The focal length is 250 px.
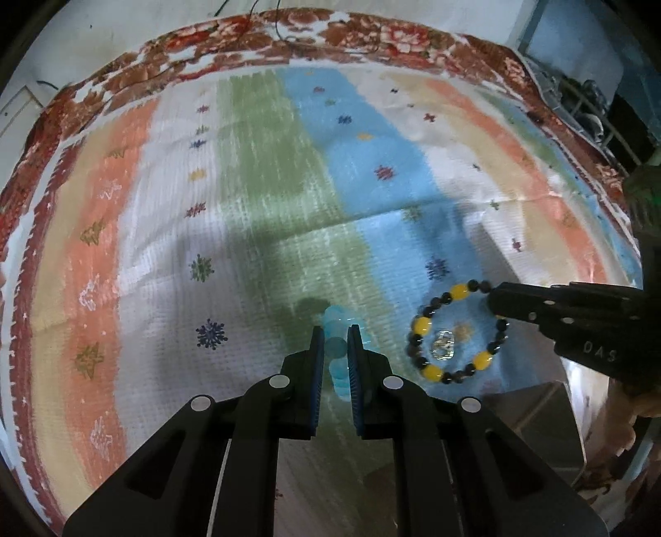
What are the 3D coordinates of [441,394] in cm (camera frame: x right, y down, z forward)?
(8.1, 9.3, 16.6)

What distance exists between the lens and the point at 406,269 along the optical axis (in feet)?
0.68

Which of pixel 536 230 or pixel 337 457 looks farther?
pixel 536 230

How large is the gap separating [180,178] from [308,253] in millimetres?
167

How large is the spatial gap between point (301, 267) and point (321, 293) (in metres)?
0.03

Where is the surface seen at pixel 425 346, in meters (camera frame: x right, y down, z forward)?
(0.070, 0.057, 0.182)

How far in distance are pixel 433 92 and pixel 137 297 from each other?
1.927ft

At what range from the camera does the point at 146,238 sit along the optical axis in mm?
184

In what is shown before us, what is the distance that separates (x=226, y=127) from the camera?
0.27 meters

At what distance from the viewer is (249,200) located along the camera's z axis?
0.21m

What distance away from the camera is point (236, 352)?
160mm

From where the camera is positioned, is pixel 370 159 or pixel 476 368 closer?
pixel 476 368

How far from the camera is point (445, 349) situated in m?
0.18

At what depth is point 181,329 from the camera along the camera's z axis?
0.520 feet

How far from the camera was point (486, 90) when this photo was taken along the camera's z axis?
52.5 centimetres

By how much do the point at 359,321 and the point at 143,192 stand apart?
0.847ft

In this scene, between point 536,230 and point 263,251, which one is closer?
point 263,251

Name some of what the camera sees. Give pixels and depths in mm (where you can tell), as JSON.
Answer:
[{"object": "small shiny charm", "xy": [443, 343], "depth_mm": 184}, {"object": "striped cloth", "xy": [248, 174], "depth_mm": 229}, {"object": "brown box", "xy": [533, 412]}, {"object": "light blue bead bracelet", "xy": [335, 345]}]
